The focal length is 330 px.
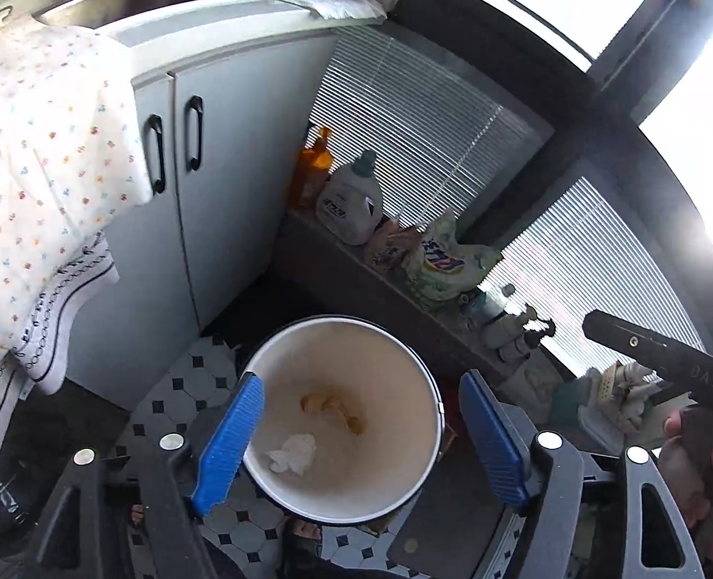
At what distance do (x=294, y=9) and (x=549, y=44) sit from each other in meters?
0.455

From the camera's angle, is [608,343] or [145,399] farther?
[145,399]

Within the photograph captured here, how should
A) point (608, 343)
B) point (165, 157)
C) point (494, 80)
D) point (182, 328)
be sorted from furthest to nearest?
1. point (182, 328)
2. point (494, 80)
3. point (165, 157)
4. point (608, 343)

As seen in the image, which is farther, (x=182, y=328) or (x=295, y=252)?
(x=295, y=252)

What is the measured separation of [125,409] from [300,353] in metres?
0.647

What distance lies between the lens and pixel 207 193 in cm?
49.3

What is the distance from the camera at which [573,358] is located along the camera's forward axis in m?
0.825

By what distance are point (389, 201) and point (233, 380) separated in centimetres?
69.6

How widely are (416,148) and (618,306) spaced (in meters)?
0.641

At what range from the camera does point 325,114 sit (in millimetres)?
738

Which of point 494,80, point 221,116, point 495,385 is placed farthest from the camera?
point 495,385

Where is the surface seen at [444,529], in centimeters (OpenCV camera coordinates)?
(30.5, 84.0, 90.7)

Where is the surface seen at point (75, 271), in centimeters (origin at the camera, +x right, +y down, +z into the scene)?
(-33.7, -2.2, 29.0)

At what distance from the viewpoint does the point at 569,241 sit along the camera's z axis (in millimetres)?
631

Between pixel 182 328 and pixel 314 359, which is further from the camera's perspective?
pixel 182 328

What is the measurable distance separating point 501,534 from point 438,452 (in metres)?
1.049

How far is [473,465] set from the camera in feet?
3.495

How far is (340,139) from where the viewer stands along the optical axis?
2.494ft

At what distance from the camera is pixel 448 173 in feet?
2.293

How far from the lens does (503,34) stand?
16.78 inches

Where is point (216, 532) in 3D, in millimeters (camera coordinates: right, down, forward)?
(-406, 700, 698)

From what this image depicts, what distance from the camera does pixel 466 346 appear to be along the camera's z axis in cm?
84.5

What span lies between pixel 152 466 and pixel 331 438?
1.618 feet
